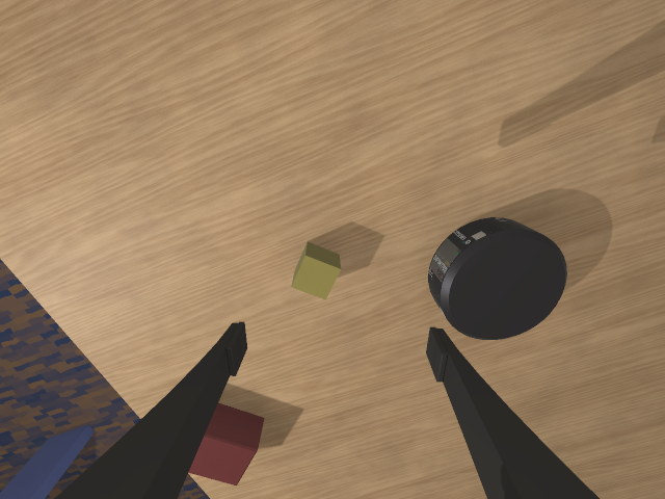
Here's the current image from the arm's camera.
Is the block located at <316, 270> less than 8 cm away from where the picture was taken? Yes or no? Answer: No
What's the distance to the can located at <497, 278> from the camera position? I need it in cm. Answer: About 20.1 cm from the camera.
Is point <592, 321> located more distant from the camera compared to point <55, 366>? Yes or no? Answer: No
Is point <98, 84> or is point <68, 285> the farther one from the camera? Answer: Point <68, 285>, it's more distant.
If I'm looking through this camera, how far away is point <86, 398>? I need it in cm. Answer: The camera is 116.4 cm from point <86, 398>.
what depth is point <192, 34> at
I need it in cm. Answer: Roughly 17.6 cm.
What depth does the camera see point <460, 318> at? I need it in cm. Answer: The depth is 21.2 cm.
